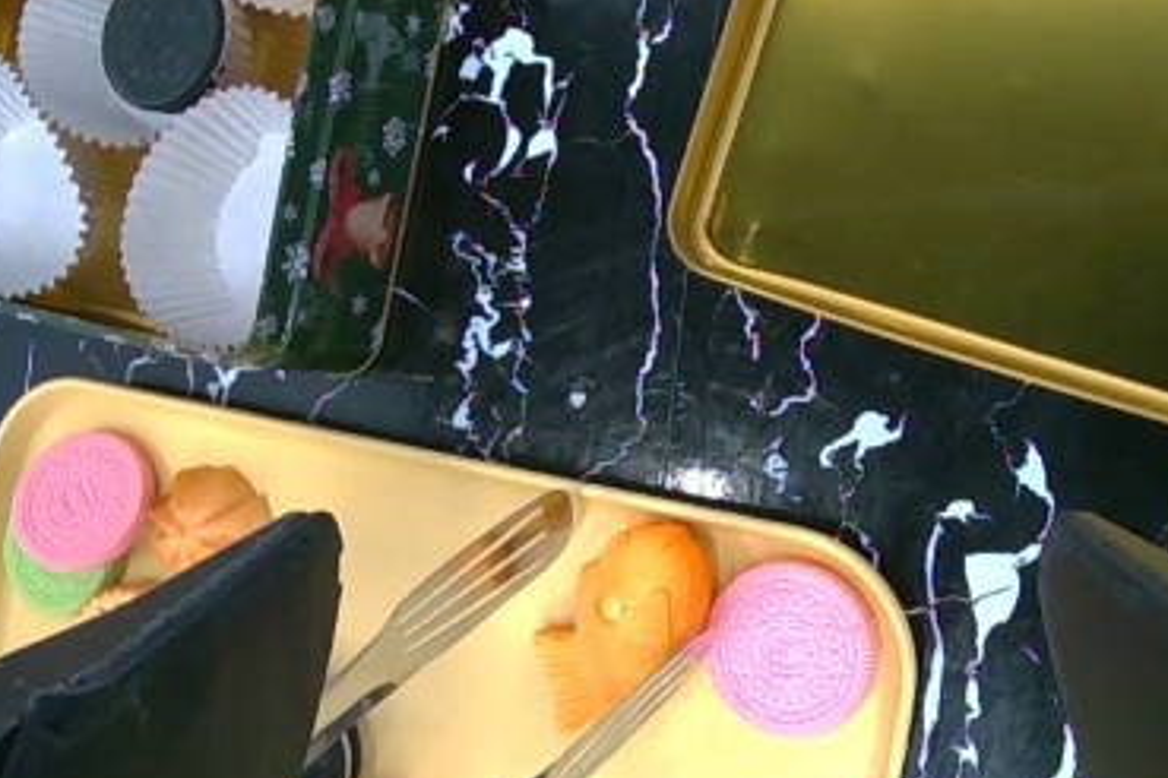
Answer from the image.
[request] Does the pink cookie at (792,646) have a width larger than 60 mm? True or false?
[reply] false
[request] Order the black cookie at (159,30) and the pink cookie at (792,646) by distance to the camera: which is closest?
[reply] pink cookie
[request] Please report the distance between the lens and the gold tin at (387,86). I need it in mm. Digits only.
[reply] 344
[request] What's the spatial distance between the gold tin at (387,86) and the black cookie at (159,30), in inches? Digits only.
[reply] 3.6
